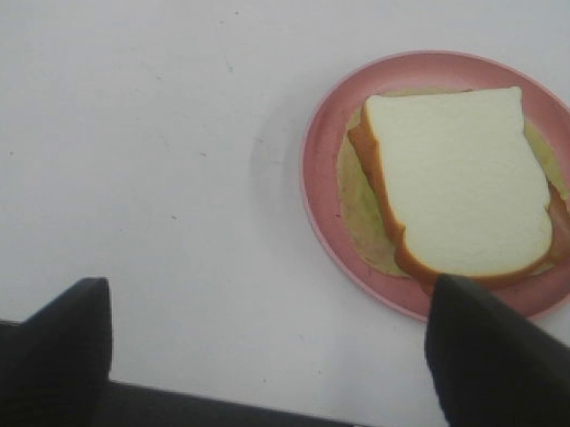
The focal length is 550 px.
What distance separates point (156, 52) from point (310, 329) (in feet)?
0.847

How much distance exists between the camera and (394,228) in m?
0.343

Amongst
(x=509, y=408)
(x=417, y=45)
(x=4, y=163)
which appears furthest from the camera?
(x=417, y=45)

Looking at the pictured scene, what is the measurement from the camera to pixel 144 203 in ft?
1.294

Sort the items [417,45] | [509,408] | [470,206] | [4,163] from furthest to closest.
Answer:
[417,45]
[4,163]
[470,206]
[509,408]

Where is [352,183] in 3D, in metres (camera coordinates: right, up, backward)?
(0.048, 0.022, -0.390)

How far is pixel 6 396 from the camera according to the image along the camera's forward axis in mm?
75

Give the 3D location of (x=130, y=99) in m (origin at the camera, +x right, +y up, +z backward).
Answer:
(-0.123, 0.091, -0.429)

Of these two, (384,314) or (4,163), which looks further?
(4,163)

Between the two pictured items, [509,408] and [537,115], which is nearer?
[509,408]

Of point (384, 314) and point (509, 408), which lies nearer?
point (509, 408)

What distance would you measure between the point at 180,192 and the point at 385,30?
8.84 inches

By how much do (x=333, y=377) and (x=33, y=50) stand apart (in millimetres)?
351

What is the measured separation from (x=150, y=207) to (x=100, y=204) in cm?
3.7

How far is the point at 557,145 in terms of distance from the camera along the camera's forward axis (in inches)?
15.71

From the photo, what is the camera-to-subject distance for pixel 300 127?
0.422 m

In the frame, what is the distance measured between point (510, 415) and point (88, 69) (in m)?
0.428

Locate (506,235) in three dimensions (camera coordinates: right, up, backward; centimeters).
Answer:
(13.2, -1.3, -33.5)

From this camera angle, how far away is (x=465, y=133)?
363 mm

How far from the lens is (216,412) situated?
1.130 ft

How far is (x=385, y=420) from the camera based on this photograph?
343mm

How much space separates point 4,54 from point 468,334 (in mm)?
459

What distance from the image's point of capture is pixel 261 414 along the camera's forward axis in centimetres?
34.5
